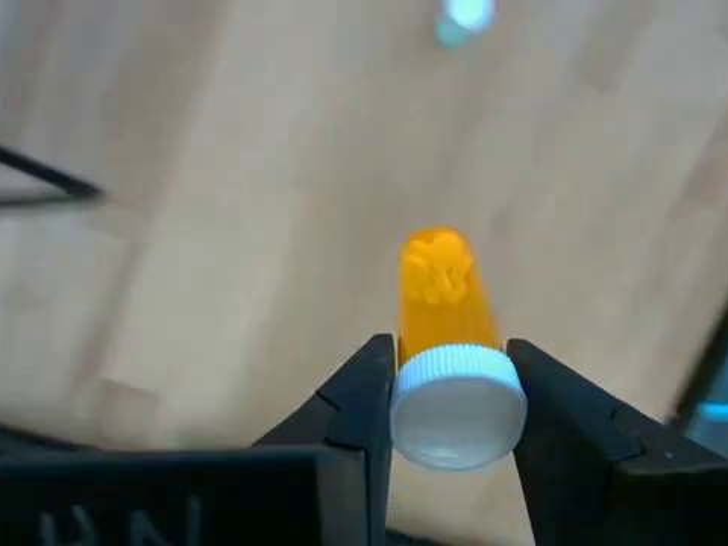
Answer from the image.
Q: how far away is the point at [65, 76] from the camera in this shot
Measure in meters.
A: Approximately 0.35 m.
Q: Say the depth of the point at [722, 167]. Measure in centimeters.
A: Its depth is about 39 cm.
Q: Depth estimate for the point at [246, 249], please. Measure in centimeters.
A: 38 cm.
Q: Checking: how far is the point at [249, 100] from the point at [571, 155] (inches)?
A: 10 in
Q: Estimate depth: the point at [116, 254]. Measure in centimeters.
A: About 38 cm from the camera.
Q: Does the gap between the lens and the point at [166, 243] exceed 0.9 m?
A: No
